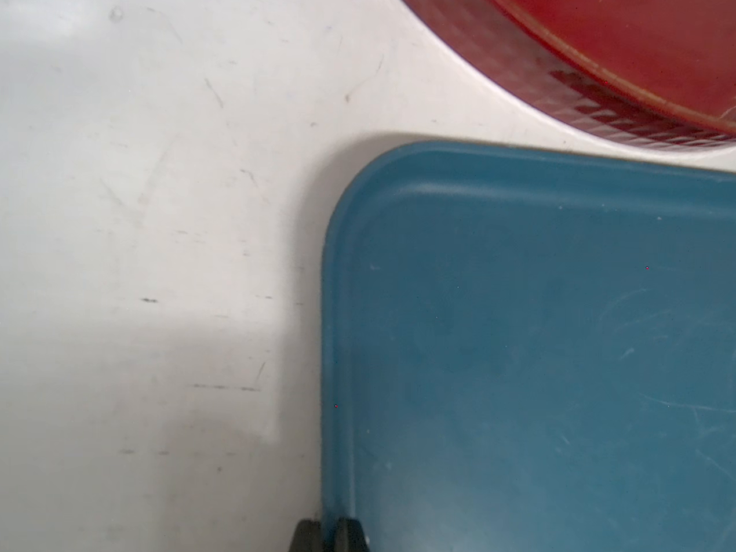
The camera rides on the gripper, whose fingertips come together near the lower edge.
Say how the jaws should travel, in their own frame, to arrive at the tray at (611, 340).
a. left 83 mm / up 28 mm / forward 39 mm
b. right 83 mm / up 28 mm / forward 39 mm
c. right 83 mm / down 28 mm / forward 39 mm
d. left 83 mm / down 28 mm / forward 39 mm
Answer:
b
